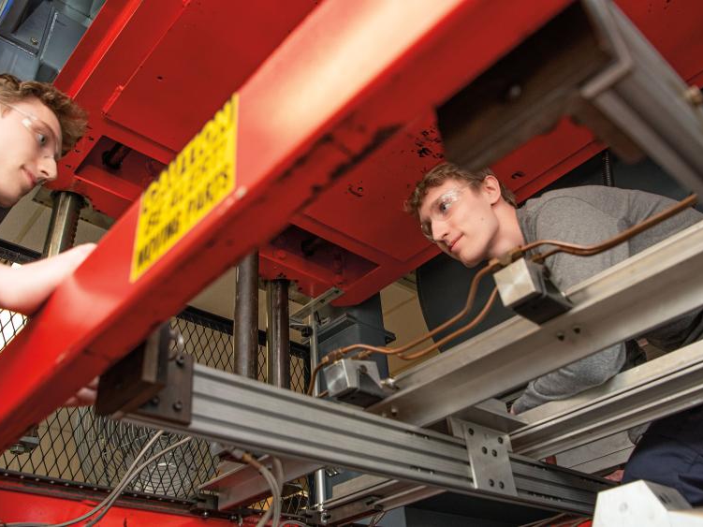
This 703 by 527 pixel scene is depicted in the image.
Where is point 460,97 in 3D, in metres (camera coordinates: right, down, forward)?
(0.10, -0.16, 0.70)

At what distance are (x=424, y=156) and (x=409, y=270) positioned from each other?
43 cm

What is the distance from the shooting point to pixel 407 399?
137 centimetres

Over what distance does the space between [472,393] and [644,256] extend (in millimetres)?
389

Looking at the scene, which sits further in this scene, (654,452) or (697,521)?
(654,452)

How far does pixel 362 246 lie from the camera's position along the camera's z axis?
2.00 m

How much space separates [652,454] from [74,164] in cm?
143

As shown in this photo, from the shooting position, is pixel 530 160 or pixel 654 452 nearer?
pixel 654 452

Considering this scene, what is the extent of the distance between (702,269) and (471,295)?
1.12 feet

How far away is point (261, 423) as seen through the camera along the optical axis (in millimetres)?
1105

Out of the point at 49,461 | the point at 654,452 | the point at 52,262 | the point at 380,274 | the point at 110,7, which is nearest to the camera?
the point at 52,262

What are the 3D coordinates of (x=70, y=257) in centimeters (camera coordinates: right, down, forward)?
(-36, -1, 91)

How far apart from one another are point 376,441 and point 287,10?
0.87 m

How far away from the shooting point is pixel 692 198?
981mm

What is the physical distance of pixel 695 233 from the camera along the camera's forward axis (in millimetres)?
1055

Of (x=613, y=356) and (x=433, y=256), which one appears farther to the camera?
(x=433, y=256)

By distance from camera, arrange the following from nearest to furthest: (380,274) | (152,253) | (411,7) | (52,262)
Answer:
(411,7)
(152,253)
(52,262)
(380,274)

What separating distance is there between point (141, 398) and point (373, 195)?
1083 millimetres

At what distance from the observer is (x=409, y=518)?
1.74 metres

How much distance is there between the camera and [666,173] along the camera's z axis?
70.5 inches

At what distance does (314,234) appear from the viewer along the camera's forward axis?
6.74ft

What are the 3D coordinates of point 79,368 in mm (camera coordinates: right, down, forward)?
(-316, 122, 834)

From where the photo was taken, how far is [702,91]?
1720 millimetres
